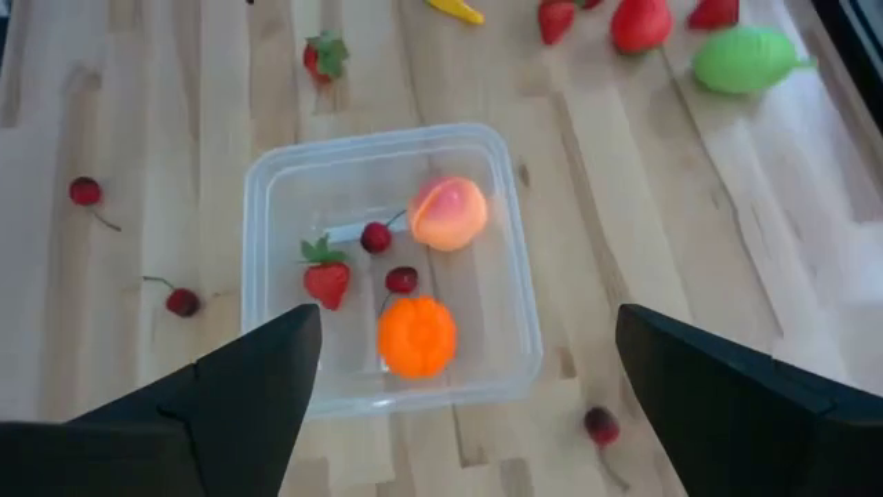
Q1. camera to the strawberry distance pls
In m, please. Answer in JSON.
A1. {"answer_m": 0.311}

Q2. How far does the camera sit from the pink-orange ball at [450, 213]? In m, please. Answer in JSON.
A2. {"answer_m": 0.296}

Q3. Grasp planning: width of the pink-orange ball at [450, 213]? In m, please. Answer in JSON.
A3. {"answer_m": 0.053}

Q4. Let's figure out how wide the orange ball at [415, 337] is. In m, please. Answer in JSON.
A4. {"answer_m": 0.049}

